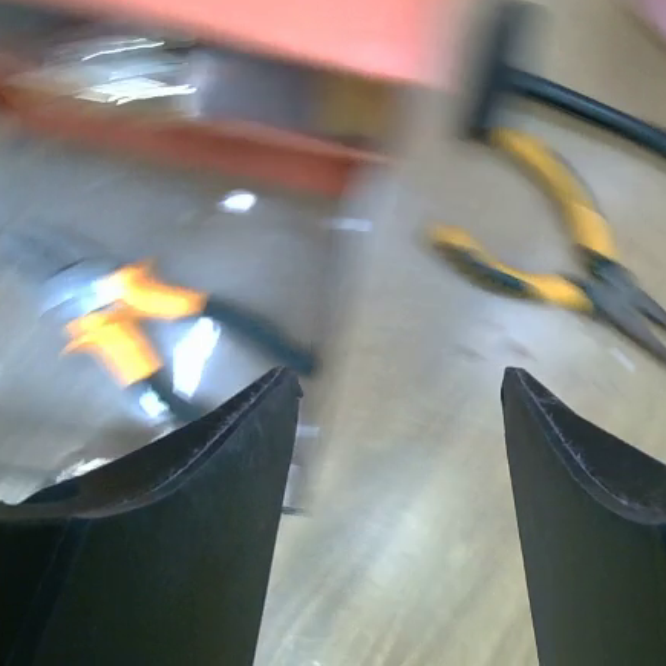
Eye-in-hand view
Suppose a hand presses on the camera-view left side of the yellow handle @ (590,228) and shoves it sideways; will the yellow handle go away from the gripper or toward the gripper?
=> away from the gripper
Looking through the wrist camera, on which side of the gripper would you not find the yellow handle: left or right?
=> left
